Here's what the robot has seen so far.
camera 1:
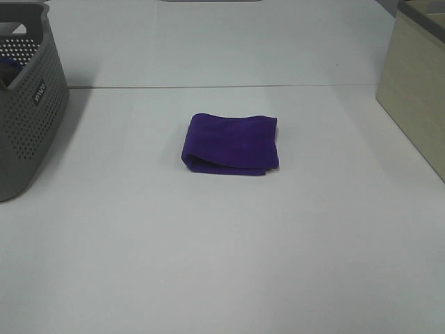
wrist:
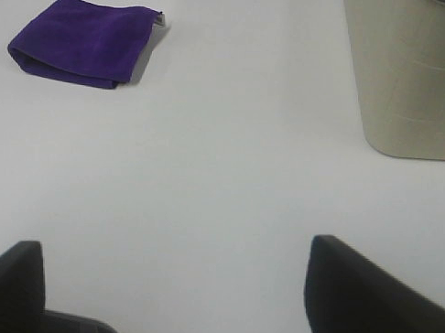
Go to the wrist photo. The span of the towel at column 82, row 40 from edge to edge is 18 centimeters.
